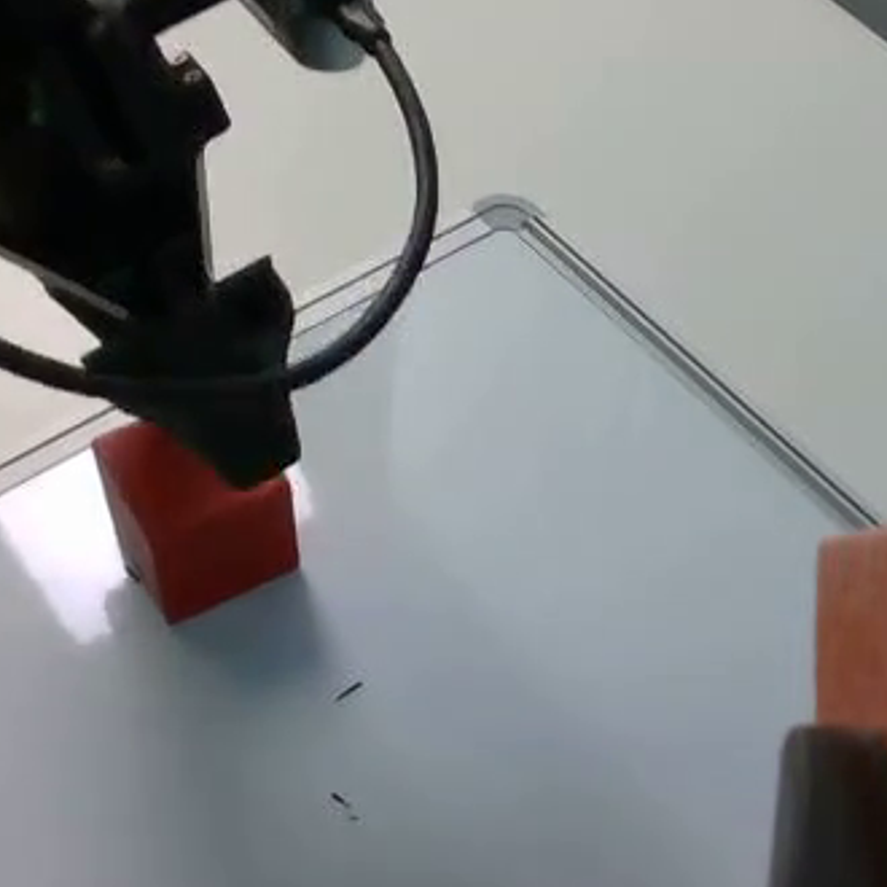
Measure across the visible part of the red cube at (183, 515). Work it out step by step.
Actual size ≈ 6.4 cm
Opposite edges: (115, 534), (292, 486)
Size in the image = √((292 − 115)² + (534 − 486)²) = 183 px
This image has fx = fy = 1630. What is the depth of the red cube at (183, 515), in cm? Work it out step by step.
Distance from the camera = focal length × actual size ÷ size in the image = 1630 × 6.4 ÷ 183 = 57.0 cm
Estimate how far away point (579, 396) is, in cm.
64.5
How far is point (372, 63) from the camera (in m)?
0.762
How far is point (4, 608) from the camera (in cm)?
55.9
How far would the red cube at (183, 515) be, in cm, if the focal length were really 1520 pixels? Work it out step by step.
Distance from the camera = focal length × actual size ÷ size in the image = 1520 × 6.4 ÷ 183 = 53.2 cm
